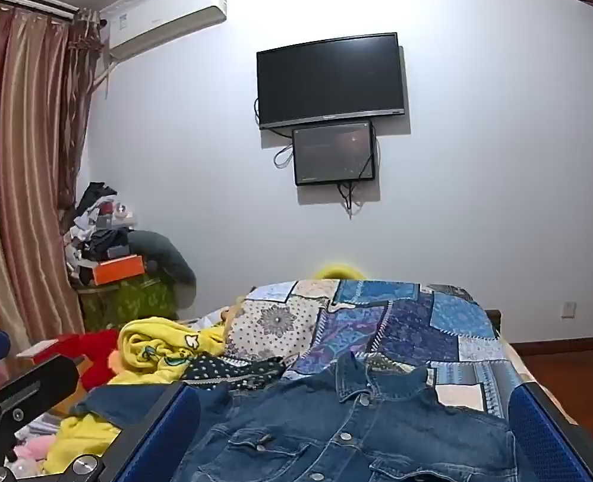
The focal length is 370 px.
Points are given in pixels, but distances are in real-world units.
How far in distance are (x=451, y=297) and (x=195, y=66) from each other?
187.9 centimetres

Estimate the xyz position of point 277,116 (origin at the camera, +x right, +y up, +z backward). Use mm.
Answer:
(-108, 634, -1791)

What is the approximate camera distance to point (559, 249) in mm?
1528

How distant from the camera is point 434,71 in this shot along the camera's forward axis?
5.235ft

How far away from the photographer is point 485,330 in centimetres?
89.9

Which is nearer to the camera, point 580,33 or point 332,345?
point 332,345

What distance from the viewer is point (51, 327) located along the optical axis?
1678mm

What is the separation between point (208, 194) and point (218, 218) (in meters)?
0.152

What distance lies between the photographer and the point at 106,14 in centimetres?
205.9

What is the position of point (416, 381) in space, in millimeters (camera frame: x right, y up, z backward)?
(209, -248, -587)

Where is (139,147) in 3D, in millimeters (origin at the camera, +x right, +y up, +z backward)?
(-1006, 605, -2132)

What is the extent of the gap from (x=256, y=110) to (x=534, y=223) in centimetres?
155.0

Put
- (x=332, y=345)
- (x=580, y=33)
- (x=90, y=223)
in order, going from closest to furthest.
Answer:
(x=332, y=345) → (x=580, y=33) → (x=90, y=223)

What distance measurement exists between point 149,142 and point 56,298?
1.064 meters

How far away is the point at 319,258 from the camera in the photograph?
1.899 m

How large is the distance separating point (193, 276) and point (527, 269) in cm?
185.1

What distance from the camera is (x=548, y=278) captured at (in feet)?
5.138

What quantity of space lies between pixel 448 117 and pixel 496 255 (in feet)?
2.398

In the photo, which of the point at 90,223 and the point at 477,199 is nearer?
the point at 477,199

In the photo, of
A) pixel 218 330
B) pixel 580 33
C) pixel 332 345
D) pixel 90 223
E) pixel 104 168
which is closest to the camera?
pixel 332 345

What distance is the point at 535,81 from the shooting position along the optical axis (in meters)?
1.447

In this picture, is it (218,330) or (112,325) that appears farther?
(112,325)

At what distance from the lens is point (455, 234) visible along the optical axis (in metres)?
1.684
